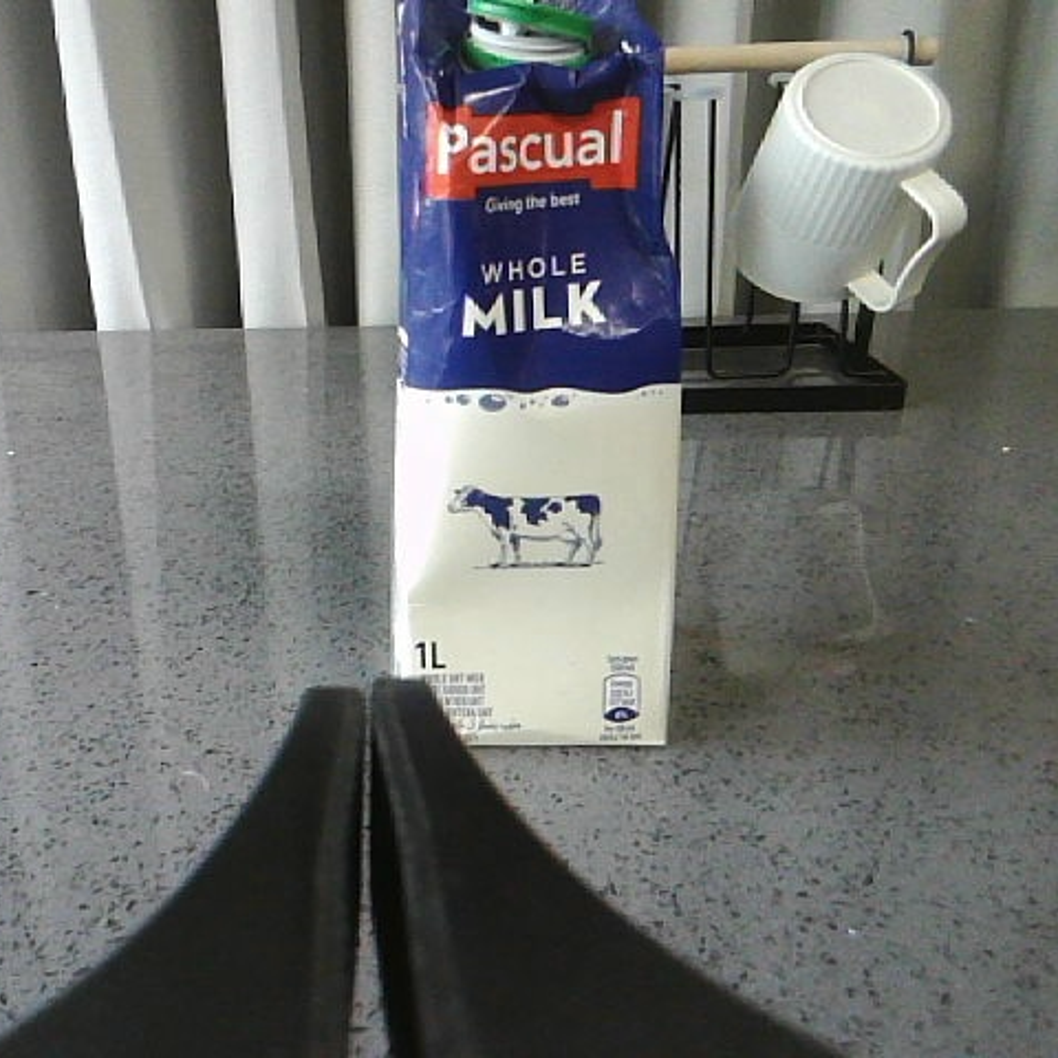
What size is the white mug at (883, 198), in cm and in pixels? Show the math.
True size ≈ 9.8 cm
Endpoints: (760, 144), (959, 231)
Apparent size = √((959 − 760)² + (231 − 144)²) = 217 px
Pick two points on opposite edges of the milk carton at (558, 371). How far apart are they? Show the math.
True size ≈ 6.6 cm
Endpoints: (403, 370), (678, 373)
Apparent size = √((678 − 403)² + (373 − 370)²) = 275 px
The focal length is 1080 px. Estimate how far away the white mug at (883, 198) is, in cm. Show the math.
Depth = focal length × true size ÷ apparent size = 1080 × 9.8 ÷ 217 = 48.8 cm
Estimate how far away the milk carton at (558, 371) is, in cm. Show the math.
Depth = focal length × true size ÷ apparent size = 1080 × 6.6 ÷ 275 = 25.9 cm
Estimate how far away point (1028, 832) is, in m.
0.270
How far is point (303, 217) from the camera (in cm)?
74.0
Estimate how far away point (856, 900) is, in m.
0.251
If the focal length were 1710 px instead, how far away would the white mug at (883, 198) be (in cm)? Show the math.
Depth = focal length × true size ÷ apparent size = 1710 × 9.8 ÷ 217 = 77.2 cm
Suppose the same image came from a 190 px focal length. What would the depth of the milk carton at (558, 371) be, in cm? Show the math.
Depth = focal length × true size ÷ apparent size = 190 × 6.6 ÷ 275 = 4.6 cm
